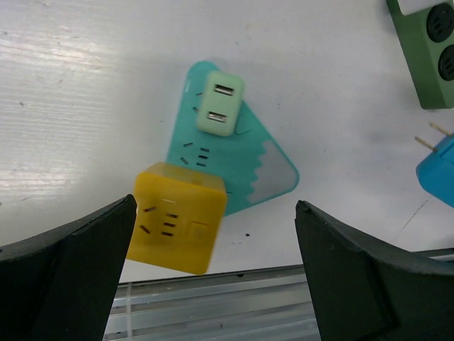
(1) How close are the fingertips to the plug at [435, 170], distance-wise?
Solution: 0.160 m.
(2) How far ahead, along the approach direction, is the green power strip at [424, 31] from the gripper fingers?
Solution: 0.210 m.
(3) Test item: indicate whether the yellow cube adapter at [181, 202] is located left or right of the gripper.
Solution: Left.
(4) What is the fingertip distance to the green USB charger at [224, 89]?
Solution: 0.079 m.
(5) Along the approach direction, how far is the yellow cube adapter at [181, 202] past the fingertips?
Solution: 0.016 m.
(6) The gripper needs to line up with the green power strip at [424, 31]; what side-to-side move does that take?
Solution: Right by 0.205 m.
